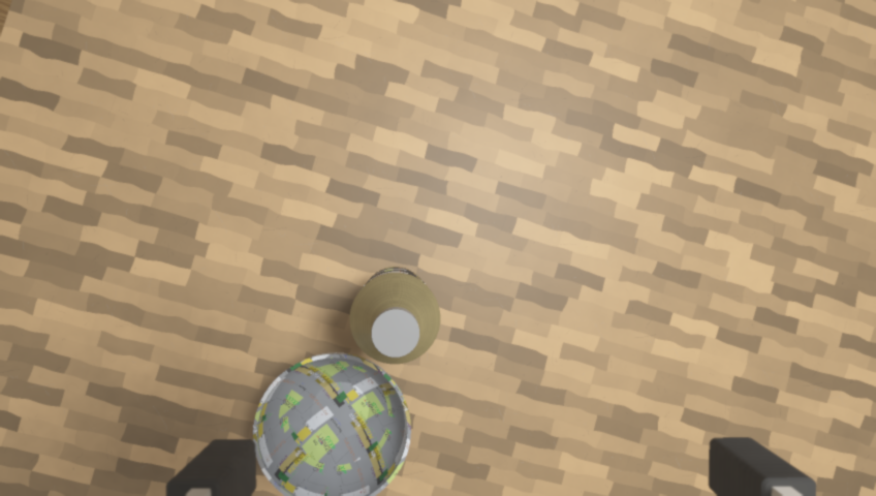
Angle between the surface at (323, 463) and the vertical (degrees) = 43
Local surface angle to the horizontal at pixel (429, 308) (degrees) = 62
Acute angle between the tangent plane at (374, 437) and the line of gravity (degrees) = 47
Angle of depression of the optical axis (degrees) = 85
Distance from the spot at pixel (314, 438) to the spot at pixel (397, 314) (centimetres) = 26.0
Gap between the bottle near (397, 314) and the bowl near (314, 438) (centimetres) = 2.2
